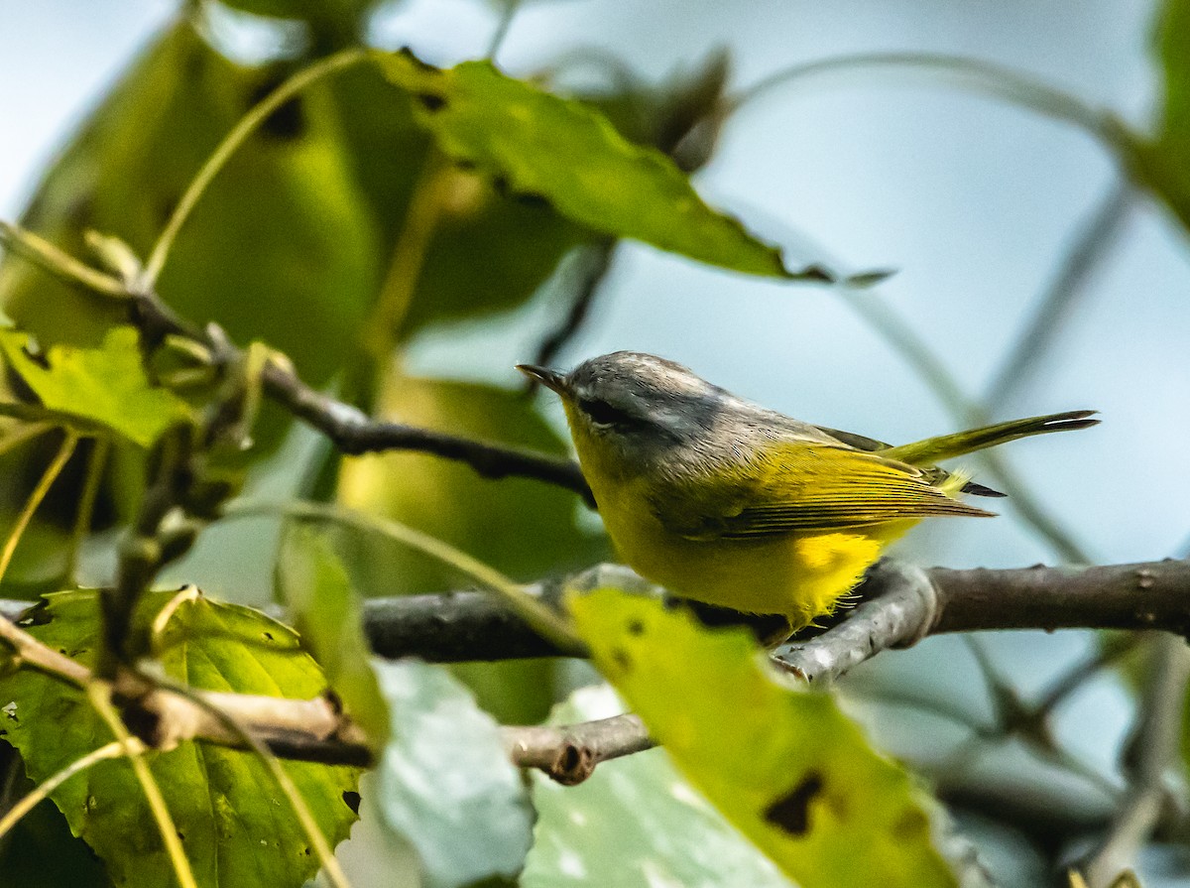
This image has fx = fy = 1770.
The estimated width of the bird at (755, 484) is 3.8 centimetres.
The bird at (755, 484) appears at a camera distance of 33.8 centimetres.
